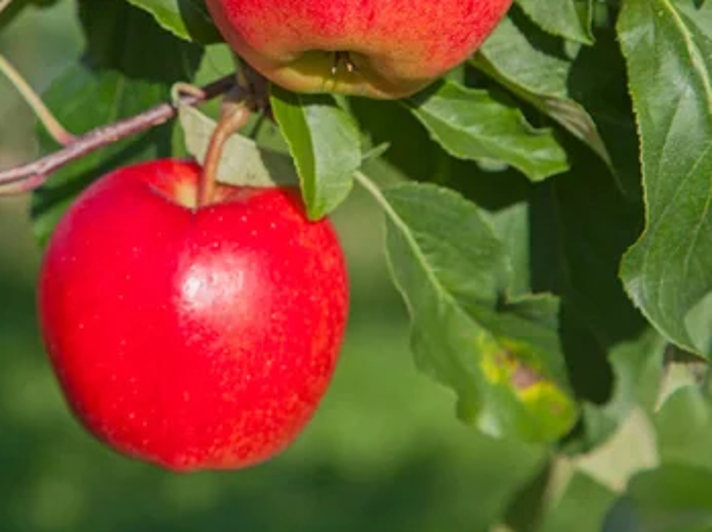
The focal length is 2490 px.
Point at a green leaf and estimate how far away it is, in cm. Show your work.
Position in the image: (476, 316)
Edge pixels: (400, 186), (547, 439)
Size in the image = √((547 - 400)² + (439 - 186)²) = 293 px
Physical size ≈ 6.9 cm
Distance = focal length · physical size / size in the image = 2490 · 6.9 / 293 = 58.6 cm
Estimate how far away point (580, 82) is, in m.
0.563
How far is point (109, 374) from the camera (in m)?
0.589
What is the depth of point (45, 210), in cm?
64.1
